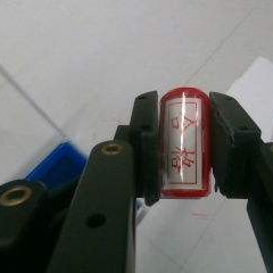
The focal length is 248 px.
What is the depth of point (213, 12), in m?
0.286
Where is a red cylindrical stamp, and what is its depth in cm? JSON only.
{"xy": [184, 141], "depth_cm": 10.3}
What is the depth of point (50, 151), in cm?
21.4
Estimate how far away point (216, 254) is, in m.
0.190
